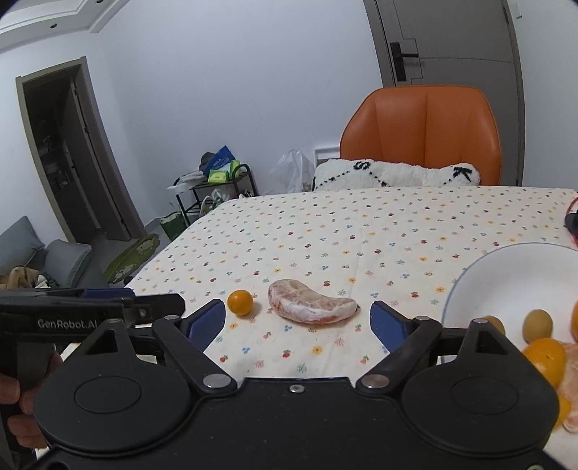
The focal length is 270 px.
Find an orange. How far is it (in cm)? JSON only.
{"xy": [239, 302], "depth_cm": 25.0}
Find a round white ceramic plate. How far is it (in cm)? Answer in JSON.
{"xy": [516, 280], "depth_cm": 17.4}
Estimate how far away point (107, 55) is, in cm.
165.9
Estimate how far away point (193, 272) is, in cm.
35.0
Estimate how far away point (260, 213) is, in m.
0.466
